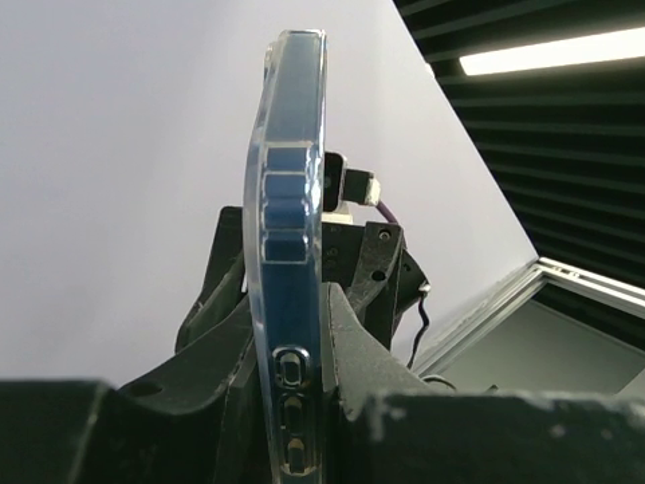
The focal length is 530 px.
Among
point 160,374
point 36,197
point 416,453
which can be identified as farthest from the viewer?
point 36,197

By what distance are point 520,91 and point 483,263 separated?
195.0 centimetres

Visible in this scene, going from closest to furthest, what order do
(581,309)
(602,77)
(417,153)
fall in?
1. (417,153)
2. (602,77)
3. (581,309)

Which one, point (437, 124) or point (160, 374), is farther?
point (437, 124)

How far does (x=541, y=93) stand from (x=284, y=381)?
2711 mm

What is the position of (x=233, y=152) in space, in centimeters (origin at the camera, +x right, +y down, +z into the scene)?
(-13.3, -13.5, 78.7)

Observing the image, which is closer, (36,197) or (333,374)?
(333,374)

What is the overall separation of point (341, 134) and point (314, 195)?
78.0cm

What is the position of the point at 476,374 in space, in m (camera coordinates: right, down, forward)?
(0.997, 0.857, 3.431)

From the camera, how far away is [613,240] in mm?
2854

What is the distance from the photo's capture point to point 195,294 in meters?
0.81

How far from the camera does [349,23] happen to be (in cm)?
81.5

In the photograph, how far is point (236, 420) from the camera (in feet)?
0.24

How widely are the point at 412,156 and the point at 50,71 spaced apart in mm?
557

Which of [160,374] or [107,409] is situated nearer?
[107,409]

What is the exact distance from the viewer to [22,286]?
0.72 metres

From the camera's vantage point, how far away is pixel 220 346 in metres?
0.09

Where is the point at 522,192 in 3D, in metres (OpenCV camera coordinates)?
(1.178, -0.293, 3.104)

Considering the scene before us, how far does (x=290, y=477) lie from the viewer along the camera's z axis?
10.2 centimetres

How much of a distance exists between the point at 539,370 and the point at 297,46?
3.52 meters

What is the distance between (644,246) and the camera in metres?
2.71

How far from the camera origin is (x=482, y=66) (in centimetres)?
266.4

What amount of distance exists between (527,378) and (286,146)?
351.8 centimetres
